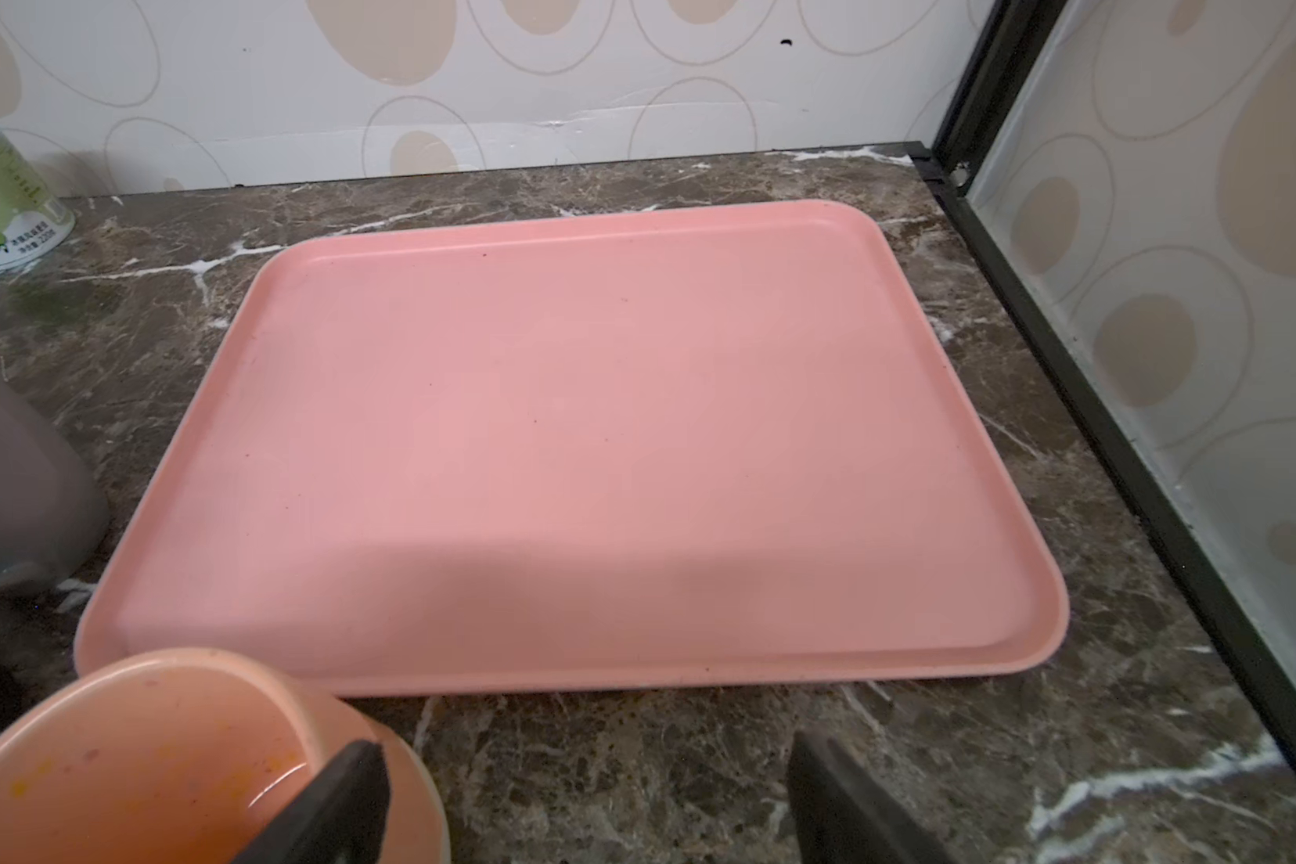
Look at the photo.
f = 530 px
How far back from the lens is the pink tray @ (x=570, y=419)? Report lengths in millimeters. 263 millimeters.
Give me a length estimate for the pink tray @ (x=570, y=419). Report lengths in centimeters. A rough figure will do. 38 centimeters.
